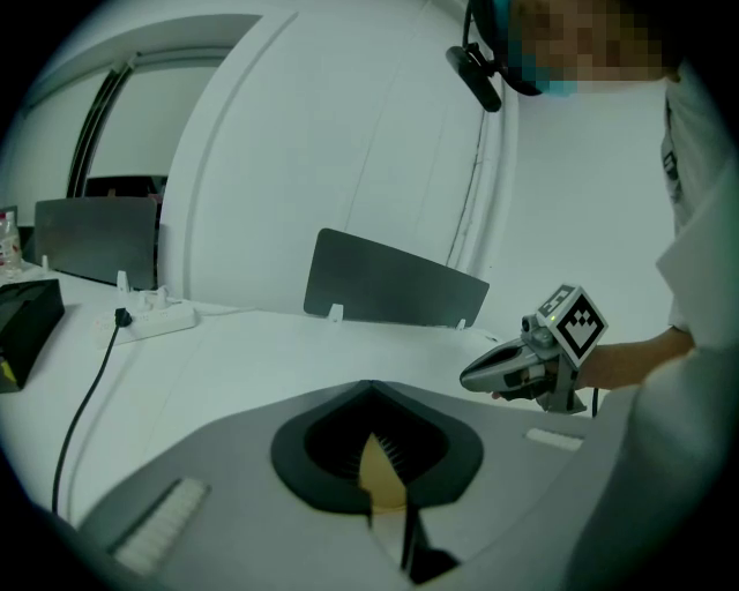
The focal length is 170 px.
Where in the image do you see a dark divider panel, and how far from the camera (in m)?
[393, 283], 0.539 m

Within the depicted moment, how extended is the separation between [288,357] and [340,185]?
50.3 centimetres

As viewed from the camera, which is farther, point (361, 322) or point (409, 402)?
point (361, 322)

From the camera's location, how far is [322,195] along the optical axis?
18.97 inches

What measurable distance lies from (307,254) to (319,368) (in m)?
0.356

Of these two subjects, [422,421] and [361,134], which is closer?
[422,421]

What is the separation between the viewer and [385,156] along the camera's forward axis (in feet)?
1.673

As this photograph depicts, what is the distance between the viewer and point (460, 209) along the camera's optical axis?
714 millimetres

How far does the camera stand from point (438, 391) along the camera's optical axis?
326 mm

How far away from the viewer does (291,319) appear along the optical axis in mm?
449

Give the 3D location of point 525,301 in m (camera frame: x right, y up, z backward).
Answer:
(0.815, -0.040, -0.731)

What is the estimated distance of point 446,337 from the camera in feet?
2.081

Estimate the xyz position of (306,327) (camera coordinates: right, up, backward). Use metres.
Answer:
(-0.164, -0.086, -0.435)

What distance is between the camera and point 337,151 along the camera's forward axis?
0.450 meters

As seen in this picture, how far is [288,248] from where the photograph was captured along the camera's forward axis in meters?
0.493

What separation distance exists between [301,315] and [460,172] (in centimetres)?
88.6

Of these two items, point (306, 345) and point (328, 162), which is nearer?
point (306, 345)

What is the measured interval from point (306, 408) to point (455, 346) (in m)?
0.619
